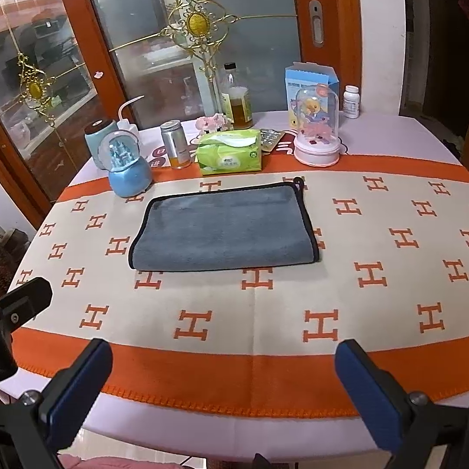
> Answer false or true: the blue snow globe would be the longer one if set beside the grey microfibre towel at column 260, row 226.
false
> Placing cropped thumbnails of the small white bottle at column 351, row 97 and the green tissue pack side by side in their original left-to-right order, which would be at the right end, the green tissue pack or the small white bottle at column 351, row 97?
the small white bottle
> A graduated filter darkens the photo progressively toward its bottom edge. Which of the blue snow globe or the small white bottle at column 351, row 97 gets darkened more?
the blue snow globe
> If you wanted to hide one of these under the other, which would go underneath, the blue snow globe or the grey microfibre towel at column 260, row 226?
the blue snow globe
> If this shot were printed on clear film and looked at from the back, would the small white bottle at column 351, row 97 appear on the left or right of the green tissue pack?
left
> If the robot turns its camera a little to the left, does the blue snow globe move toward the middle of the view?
yes
